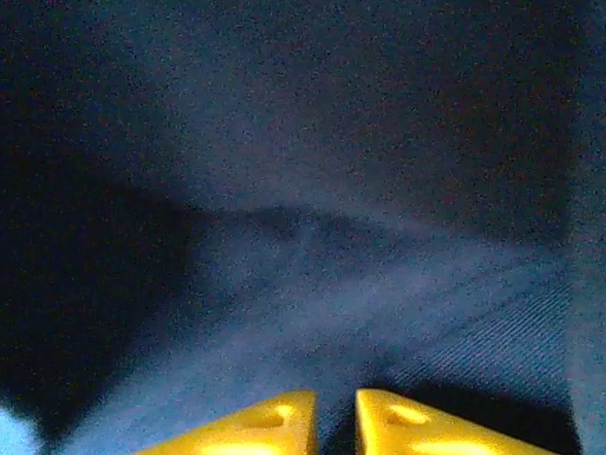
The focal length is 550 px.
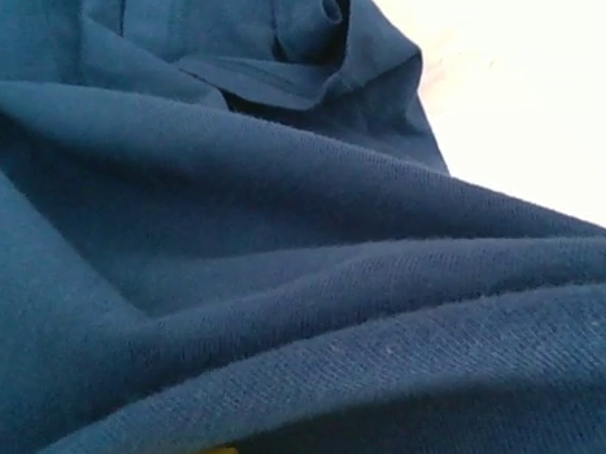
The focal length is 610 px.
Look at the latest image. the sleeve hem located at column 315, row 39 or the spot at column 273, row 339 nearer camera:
The spot at column 273, row 339.
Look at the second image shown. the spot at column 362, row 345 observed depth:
0.07 m.
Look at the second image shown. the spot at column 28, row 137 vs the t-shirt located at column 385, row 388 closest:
The t-shirt located at column 385, row 388.
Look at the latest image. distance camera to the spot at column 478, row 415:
0.07 m.
